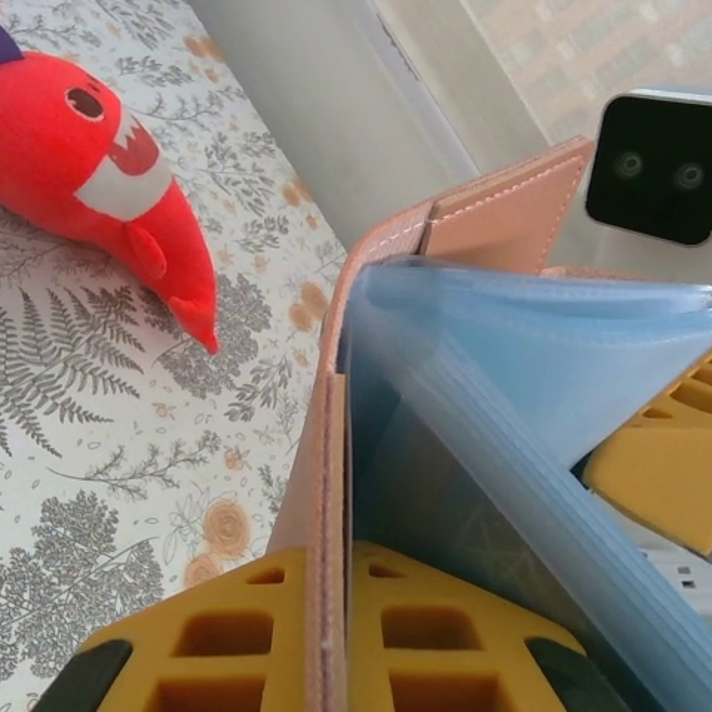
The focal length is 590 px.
Which side of the leather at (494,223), left or right from the camera's view, can a gripper come in from sideways with no risk of bumping the red plush toy?
A. left
B. right
B. right
Turn the picture a quarter turn counterclockwise: would the red plush toy be below or above the leather?
A. below
B. above
A. below
First claim: the leather is nearer the camera than the red plush toy. Second claim: the red plush toy is nearer the camera than the leather. Which is true, the first claim or the second claim?
A. the second claim
B. the first claim
B. the first claim
With only the camera's flash as light, would the red plush toy receive more flash light than the leather?
A. no
B. yes
A. no
